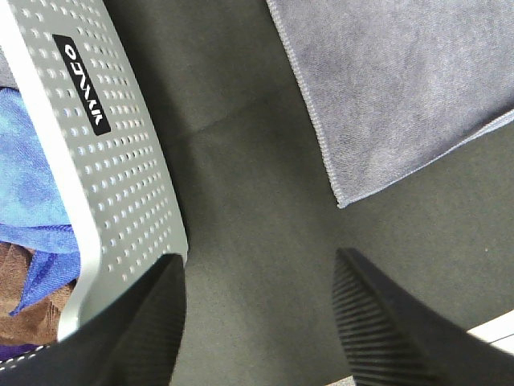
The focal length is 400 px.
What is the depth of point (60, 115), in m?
0.195
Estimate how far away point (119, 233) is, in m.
0.225
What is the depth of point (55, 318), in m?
0.294
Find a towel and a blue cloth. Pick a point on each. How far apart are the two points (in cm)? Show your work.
Towel: at (404, 80), depth ≈ 30.7 cm
Blue cloth: at (34, 221), depth ≈ 30.5 cm
Difference across the image ≈ 30.3 cm
Depth difference = 30.7 - 30.5 = 0.2 cm
Total distance = sqrt(difference across the image^2 + depth difference^2) = sqrt(30.3^2 + 0.2^2) = 30.3 cm
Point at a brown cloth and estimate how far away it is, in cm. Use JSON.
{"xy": [34, 326], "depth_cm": 29.5}
